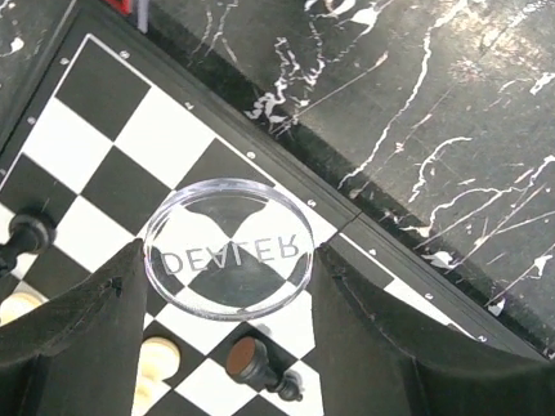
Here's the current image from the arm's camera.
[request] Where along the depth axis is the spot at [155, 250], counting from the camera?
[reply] Its depth is about 14.2 cm.
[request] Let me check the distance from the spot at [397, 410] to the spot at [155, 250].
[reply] About 9.0 cm, straight-line.
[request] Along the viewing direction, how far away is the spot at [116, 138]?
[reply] I'd estimate 23.0 cm.
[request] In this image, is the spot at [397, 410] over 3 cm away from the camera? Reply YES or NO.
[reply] YES
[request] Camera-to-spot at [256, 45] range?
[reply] Somewhere near 22.5 cm.
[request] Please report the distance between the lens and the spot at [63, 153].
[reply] Its depth is about 23.7 cm.
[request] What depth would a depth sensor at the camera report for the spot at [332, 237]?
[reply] Around 24.0 cm.
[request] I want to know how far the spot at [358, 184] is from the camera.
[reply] Roughly 25.0 cm from the viewpoint.
